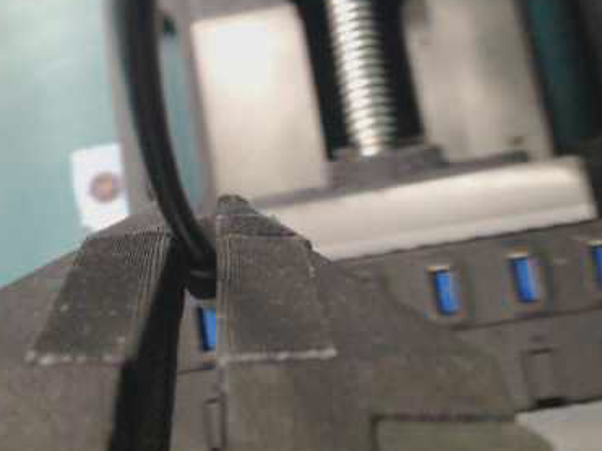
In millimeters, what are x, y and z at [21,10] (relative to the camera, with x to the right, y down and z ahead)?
(-97, -75, 359)

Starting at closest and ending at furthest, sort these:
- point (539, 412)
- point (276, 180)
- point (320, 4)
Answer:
point (539, 412) < point (276, 180) < point (320, 4)

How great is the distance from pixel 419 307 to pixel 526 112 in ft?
0.243

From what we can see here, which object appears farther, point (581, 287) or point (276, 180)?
point (276, 180)

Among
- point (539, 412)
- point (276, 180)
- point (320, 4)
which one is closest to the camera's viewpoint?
point (539, 412)

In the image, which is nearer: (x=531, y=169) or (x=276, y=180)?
(x=531, y=169)

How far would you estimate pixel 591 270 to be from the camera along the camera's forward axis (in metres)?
0.273

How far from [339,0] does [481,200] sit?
0.074 metres

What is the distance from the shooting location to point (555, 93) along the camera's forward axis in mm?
342

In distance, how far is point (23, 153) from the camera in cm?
34.8

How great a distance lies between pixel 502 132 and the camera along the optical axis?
310mm

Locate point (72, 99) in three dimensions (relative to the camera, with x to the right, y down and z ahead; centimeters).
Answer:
(-7.7, -4.2, 35.1)

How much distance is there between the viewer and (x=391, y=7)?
0.327 m

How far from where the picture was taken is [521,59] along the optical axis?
31.4 centimetres

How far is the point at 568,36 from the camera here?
1.134 feet

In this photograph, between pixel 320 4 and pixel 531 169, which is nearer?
pixel 531 169

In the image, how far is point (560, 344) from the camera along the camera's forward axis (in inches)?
10.65

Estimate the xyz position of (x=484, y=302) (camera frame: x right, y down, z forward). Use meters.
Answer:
(0.047, 0.020, 0.273)

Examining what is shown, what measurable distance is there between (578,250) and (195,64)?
135 mm

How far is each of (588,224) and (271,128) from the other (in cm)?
9.5

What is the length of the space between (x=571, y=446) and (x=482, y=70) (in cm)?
11.2

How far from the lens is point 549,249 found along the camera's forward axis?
27.6cm

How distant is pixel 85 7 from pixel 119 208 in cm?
7.3
